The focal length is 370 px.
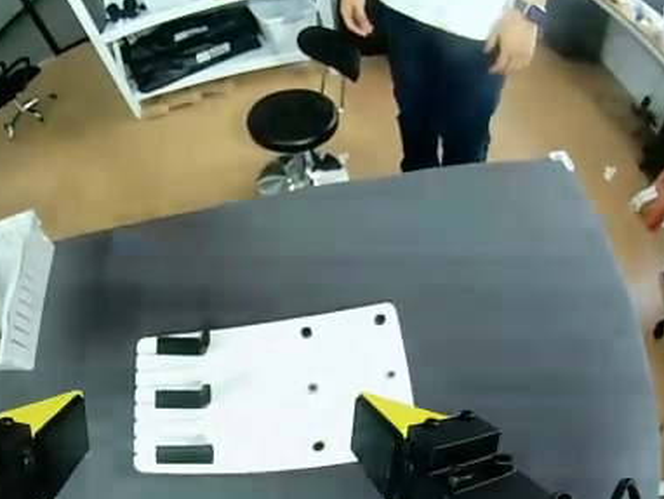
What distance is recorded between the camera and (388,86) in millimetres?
1835

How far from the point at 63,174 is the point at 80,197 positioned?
29.8 cm

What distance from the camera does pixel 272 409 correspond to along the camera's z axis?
34.4 cm

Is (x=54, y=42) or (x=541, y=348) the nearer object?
(x=541, y=348)

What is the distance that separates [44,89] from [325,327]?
132.56 inches

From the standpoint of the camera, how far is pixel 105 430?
328 mm

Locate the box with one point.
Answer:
(0,284)

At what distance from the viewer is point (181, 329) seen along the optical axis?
39.7 cm

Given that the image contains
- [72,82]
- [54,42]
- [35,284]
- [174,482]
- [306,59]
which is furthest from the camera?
[54,42]

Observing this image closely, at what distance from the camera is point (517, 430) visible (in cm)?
33.0

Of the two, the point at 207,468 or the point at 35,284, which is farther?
the point at 35,284

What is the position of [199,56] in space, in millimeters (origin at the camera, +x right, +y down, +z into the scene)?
(-630, -1032, 1655)

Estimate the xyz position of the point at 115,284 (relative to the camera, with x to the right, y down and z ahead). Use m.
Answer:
(-0.286, 0.045, 0.430)

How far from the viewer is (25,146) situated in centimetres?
182.8

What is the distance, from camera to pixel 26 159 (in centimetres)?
175.5

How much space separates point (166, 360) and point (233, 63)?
1817 millimetres

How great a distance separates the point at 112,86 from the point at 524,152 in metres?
2.583

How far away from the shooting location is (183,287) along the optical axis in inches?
16.74
